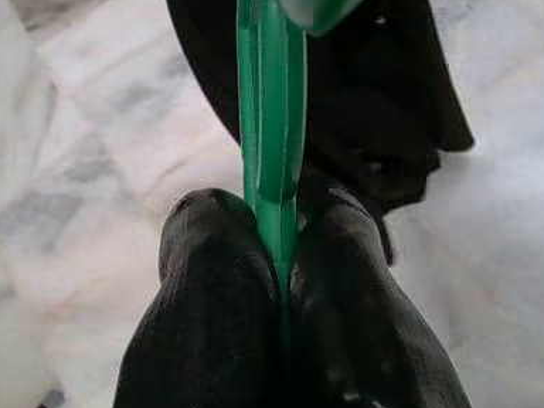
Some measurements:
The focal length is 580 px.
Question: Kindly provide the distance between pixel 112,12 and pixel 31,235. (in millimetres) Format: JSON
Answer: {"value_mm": 398}

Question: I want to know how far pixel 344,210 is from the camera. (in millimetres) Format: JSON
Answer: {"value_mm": 81}

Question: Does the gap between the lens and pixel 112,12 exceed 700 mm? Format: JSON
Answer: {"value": true}

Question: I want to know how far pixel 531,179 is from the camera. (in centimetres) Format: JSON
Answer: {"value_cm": 74.5}

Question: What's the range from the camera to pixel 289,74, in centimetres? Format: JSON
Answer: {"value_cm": 7.4}

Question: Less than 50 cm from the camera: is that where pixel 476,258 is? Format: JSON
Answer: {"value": false}

